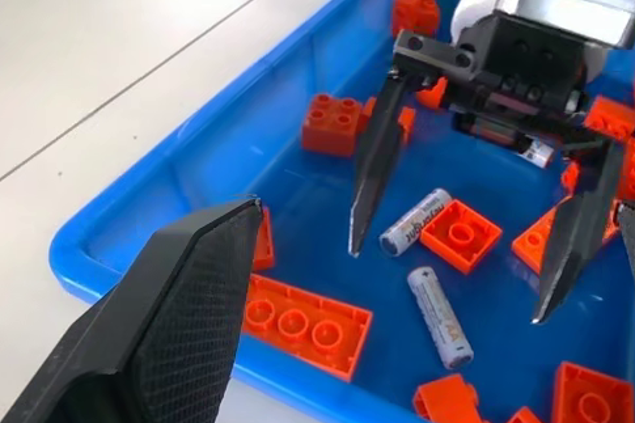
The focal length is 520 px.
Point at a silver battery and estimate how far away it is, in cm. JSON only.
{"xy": [452, 345], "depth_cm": 20.9}
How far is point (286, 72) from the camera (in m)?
0.27
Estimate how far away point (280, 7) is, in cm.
40.1
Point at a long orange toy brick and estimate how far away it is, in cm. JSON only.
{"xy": [318, 329], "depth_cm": 20.4}
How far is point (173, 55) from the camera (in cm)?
34.6
